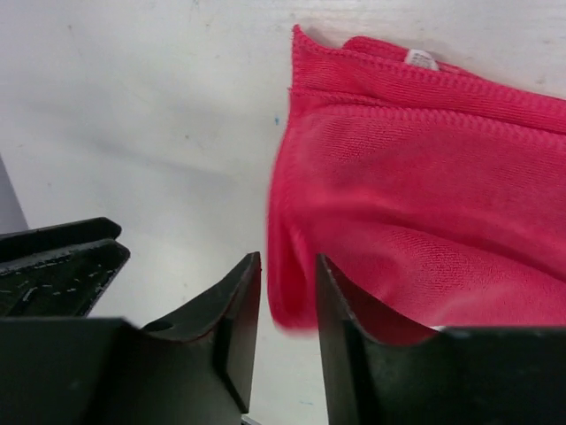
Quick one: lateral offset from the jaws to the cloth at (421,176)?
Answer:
Close to 68 mm right.
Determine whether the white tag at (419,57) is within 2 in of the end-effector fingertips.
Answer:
Nope
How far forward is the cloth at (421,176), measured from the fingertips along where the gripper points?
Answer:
46 mm ahead.
